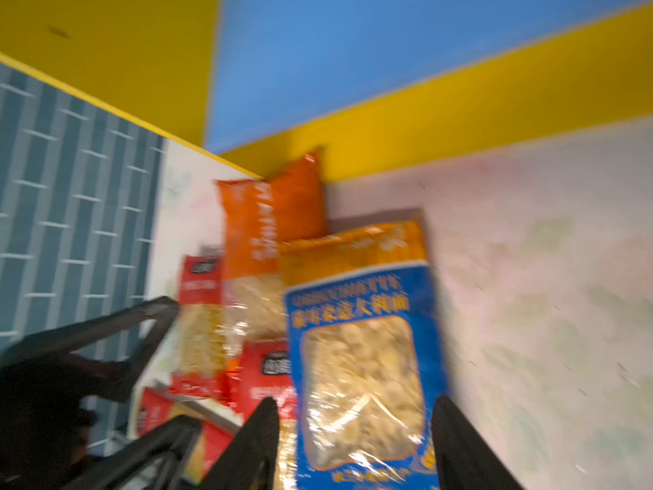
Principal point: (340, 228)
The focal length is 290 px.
Where does the red pack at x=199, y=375 lie, in meters, relative to the point between the gripper's closed fingertips? Use camera axes x forward, y left, z up. -> (0.336, 0.224, -0.132)
